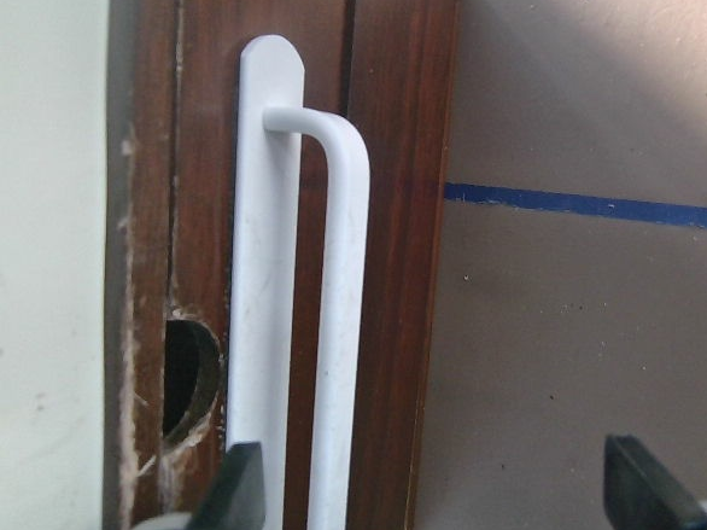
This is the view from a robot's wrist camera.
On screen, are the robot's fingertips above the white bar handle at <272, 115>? no
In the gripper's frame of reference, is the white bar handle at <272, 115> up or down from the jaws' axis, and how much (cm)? up by 9.6
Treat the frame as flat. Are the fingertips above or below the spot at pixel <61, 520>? above
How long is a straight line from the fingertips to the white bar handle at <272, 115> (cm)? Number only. 10.7
